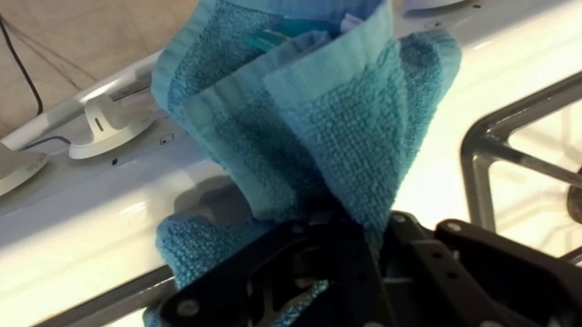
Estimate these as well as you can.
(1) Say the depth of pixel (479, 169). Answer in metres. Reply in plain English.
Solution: In camera coordinates, pixel (479, 169) has a depth of 0.206 m.
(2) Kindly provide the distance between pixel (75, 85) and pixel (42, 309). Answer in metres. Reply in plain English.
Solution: Measured point to point, pixel (75, 85) and pixel (42, 309) are 0.991 m apart.
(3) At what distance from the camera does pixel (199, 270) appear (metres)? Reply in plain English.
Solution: The distance between the lens and pixel (199, 270) is 0.125 m.
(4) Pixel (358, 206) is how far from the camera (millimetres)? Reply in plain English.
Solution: The range from the camera to pixel (358, 206) is 123 mm.
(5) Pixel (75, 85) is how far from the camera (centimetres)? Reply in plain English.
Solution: The depth of pixel (75, 85) is 97.1 cm.
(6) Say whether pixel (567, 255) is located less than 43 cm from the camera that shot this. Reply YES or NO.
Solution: YES.
